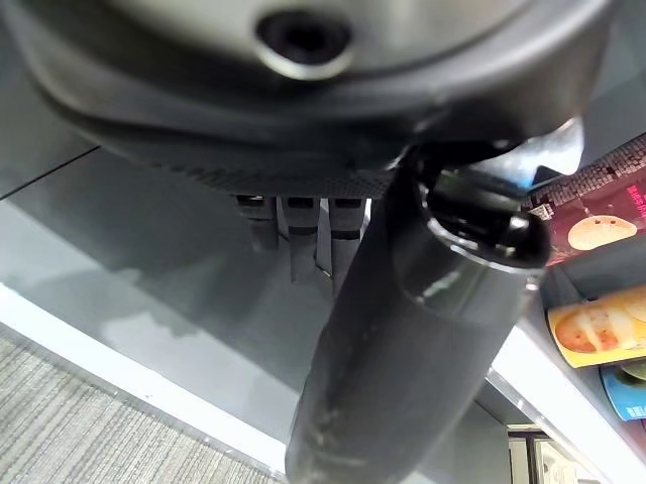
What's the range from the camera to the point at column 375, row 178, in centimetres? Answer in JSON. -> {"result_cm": 6.9}
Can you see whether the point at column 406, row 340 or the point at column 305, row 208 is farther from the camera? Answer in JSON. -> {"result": "point at column 305, row 208"}
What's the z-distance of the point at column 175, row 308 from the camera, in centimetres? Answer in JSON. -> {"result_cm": 40.5}
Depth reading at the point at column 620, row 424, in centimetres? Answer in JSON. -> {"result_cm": 32.4}
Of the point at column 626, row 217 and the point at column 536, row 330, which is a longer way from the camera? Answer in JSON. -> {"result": "point at column 536, row 330"}
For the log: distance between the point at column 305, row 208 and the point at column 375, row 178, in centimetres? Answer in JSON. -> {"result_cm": 6.4}
